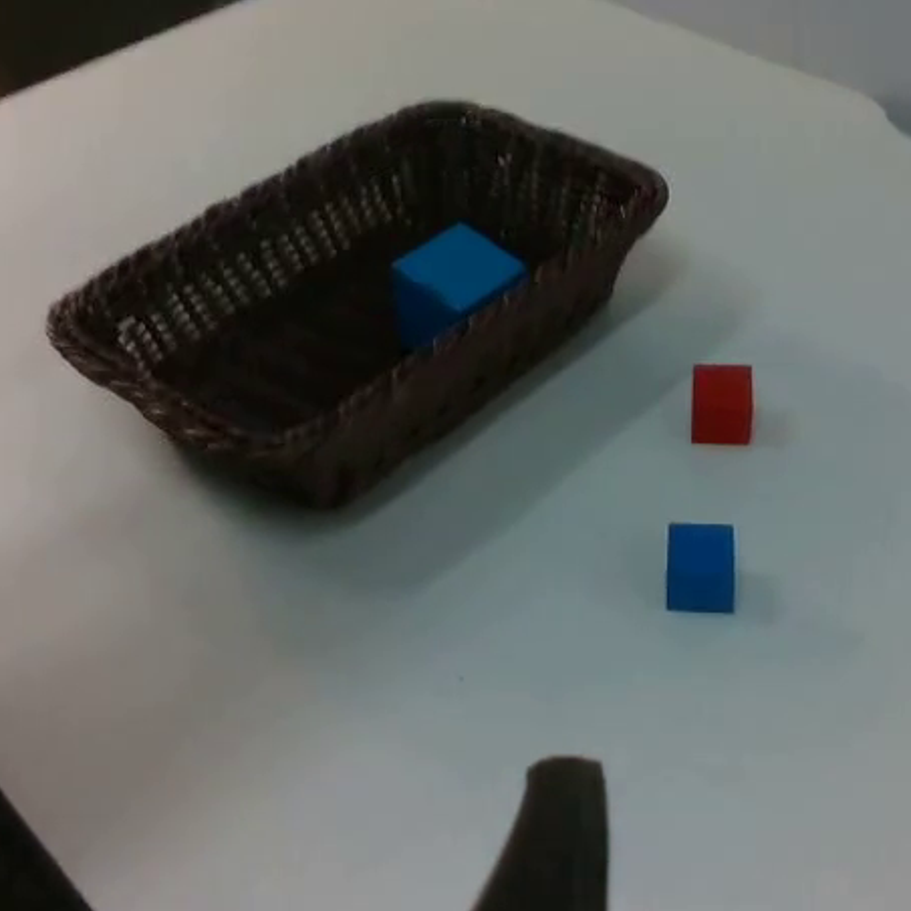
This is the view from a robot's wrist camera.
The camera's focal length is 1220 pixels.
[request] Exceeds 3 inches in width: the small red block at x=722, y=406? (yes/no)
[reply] no
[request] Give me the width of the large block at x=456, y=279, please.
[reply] The width of the large block at x=456, y=279 is 2.5 inches.
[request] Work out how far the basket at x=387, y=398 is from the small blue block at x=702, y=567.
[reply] distance from the basket to the small blue block at x=702, y=567 is roughly 6.1 inches
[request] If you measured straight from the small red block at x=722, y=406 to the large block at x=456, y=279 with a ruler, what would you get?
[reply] Measured in 3D, the distance from the small red block at x=722, y=406 to the large block at x=456, y=279 is 5.7 inches.
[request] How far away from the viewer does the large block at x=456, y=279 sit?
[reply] Looking through the camera, the large block at x=456, y=279 is about 23.8 inches away.
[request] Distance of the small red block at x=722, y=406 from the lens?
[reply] Seen from the camera, the small red block at x=722, y=406 lies at a depth of 23.2 inches.
